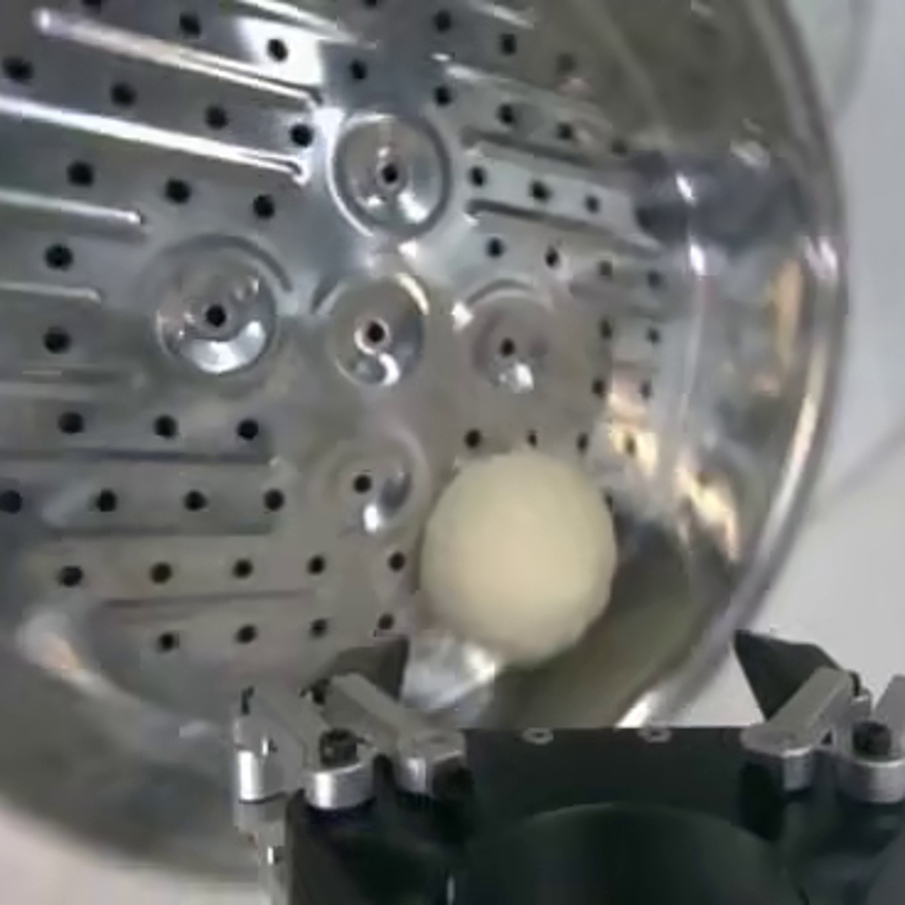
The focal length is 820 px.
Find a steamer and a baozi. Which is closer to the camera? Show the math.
Steamer: at (217, 320), depth ≈ 24.7 cm
Baozi: at (520, 564), depth ≈ 28.4 cm
Depths: 24.7 < 28.4
Closer to the camera: steamer
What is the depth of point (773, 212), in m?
0.297
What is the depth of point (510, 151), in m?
0.287
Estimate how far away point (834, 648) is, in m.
0.532
